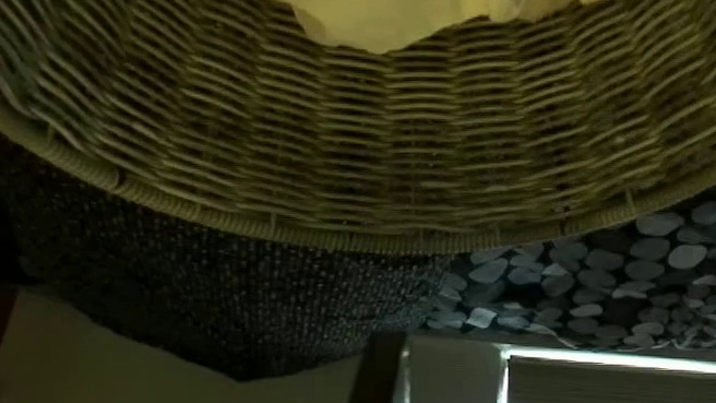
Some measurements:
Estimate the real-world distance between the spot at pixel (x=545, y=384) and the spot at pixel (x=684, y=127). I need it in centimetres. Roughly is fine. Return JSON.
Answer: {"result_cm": 100}
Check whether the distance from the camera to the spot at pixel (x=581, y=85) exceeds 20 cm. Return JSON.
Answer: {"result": true}
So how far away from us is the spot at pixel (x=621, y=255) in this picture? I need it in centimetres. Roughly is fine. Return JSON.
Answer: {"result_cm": 88}
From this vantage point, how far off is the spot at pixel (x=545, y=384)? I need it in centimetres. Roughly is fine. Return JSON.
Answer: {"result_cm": 125}
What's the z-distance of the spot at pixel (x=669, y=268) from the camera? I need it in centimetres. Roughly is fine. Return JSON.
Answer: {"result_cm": 89}
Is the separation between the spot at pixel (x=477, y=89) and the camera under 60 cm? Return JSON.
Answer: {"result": true}
